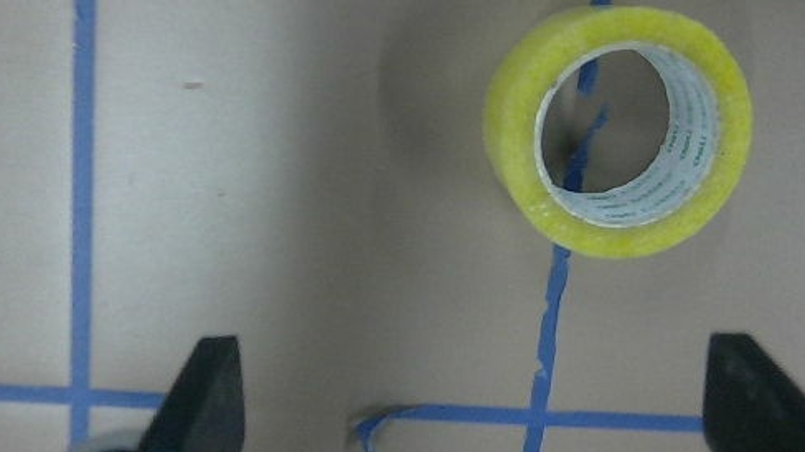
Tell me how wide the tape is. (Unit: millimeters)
123mm
